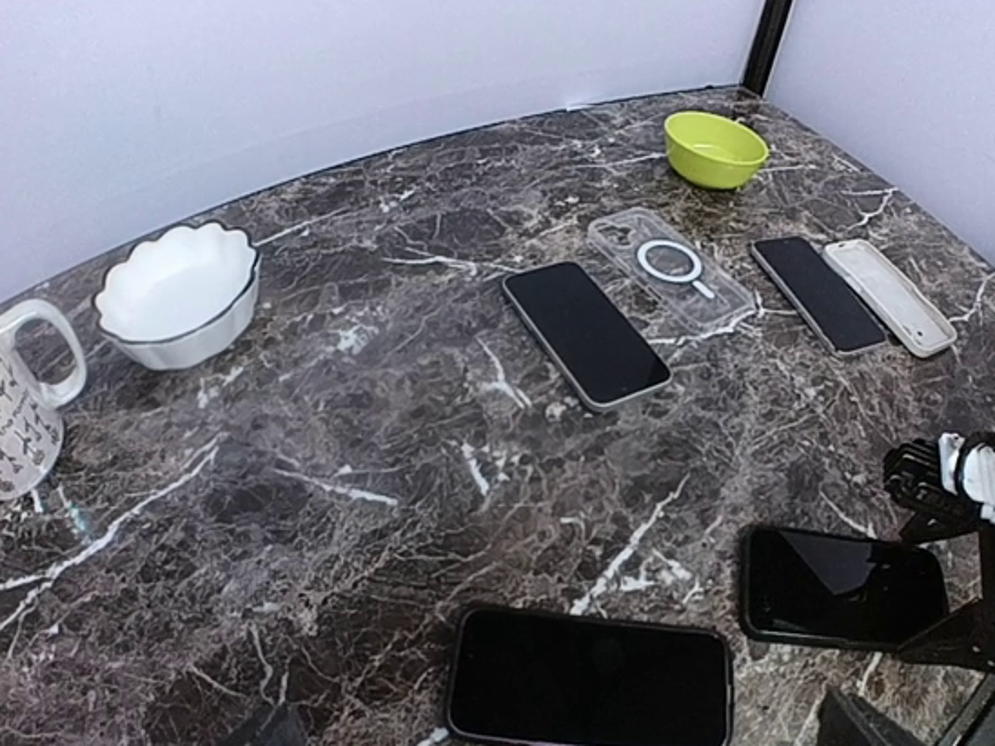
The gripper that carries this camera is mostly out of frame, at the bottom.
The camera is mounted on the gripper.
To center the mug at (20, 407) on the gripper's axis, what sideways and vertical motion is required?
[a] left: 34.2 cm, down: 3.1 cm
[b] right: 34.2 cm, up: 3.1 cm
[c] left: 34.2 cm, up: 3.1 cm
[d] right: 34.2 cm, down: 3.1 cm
[a] left: 34.2 cm, down: 3.1 cm
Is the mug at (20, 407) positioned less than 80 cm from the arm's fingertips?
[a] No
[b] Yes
[b] Yes
